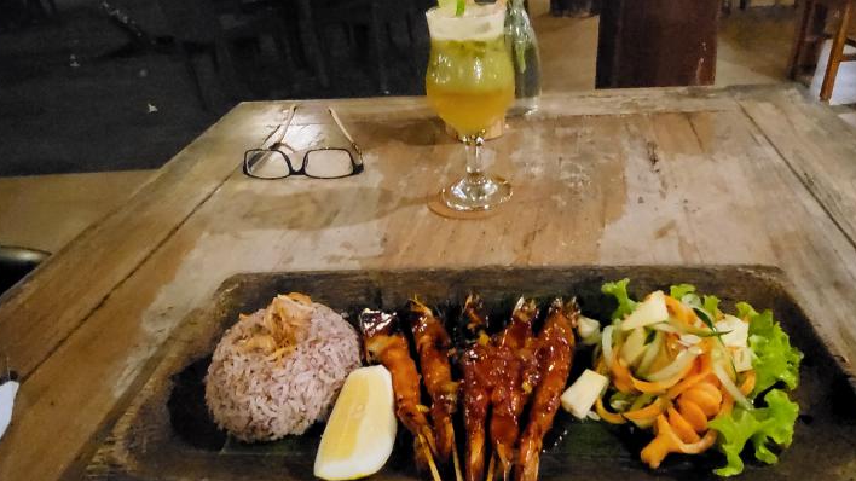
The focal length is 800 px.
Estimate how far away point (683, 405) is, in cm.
41.2
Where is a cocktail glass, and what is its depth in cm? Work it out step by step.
Position in the image: (470, 96)
Edge pixels: (467, 7), (476, 212)
Apparent span = √((476 - 467)² + (212 - 7)²) = 205 px
Actual span ≈ 18.1 cm
Depth = focal length · actual span / apparent span = 800 · 18.1 / 205 = 70.6 cm
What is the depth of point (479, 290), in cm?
53.0
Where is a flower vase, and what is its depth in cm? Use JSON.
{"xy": [524, 52], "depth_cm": 88.7}
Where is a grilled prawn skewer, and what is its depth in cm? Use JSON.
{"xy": [542, 413], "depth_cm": 42.8}
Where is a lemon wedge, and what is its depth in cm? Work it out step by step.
Position in the image: (359, 428)
Edge pixels: (339, 480), (381, 366)
Apparent span = √((381 - 339)² + (480 - 366)²) = 121 px
Actual span ≈ 6.3 cm
Depth = focal length · actual span / apparent span = 800 · 6.3 / 121 = 41.7 cm
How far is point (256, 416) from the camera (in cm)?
42.9
